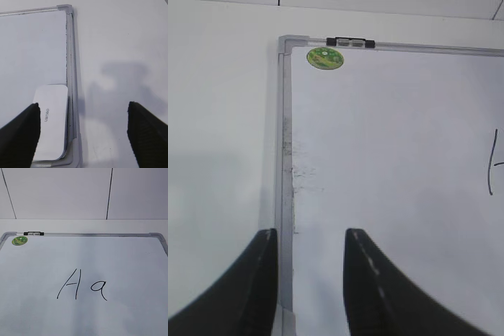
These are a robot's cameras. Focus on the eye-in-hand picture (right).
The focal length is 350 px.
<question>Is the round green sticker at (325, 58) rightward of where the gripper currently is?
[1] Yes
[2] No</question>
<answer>1</answer>
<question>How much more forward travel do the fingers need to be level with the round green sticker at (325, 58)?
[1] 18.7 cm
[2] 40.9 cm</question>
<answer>2</answer>
